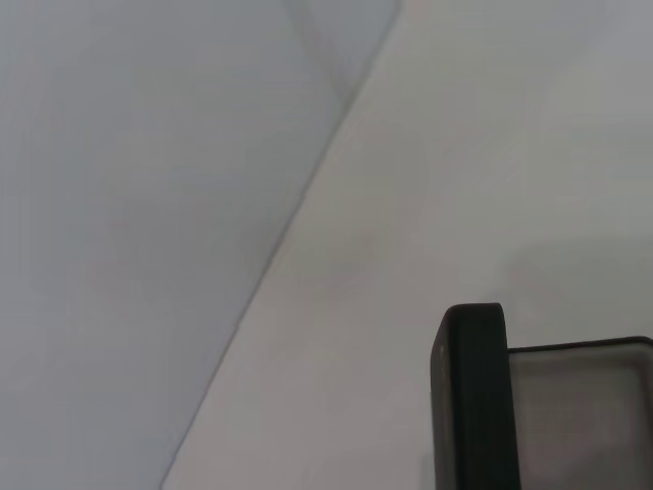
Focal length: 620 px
Which is nearer to the camera, would you say: point (523, 277) or point (424, 69)? Tell me briefly.
Answer: It's point (523, 277).
Which is nearer to the camera, would you say: point (529, 291) or point (635, 34)? Tell me briefly.
Answer: It's point (529, 291).
Estimate the camera's range to point (368, 161). Roughly is fine. Tell me briefly.
Answer: Estimated at 47 centimeters.
what is distance of point (379, 93) to the camera
Roughly is fine. Tell me briefly.
Answer: Depth: 51 centimeters.
